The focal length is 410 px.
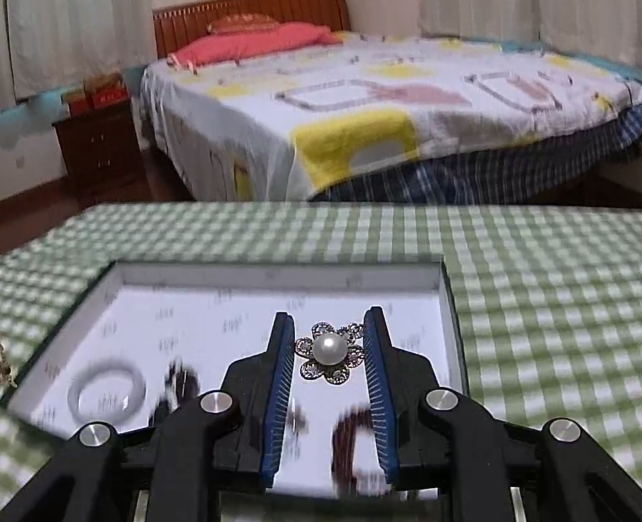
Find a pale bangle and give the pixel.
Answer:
[106, 393]

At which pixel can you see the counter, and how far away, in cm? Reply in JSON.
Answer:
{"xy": [589, 310], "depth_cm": 30.2}

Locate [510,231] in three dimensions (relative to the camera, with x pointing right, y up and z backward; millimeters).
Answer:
(227, 32, -450)

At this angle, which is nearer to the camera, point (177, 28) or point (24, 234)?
point (24, 234)

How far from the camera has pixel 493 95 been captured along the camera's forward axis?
82.2cm

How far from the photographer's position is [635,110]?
1.001 metres

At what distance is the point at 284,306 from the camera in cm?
35.7

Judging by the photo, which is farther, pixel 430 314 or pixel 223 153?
pixel 223 153

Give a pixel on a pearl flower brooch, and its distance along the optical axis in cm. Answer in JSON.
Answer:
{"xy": [329, 351], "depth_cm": 12.1}

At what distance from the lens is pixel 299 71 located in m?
1.148

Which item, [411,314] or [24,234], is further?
[24,234]

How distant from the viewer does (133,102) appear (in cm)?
212.9

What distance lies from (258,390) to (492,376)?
23.6 centimetres

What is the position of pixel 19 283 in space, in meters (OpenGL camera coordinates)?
(-0.395, -0.039, -0.425)

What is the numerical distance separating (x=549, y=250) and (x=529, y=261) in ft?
0.126

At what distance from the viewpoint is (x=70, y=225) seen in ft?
1.956

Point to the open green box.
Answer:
(444,307)

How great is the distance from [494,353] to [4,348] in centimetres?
46.5

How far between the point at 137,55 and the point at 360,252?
2255 mm

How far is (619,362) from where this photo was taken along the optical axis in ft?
0.811

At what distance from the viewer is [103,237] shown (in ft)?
1.800
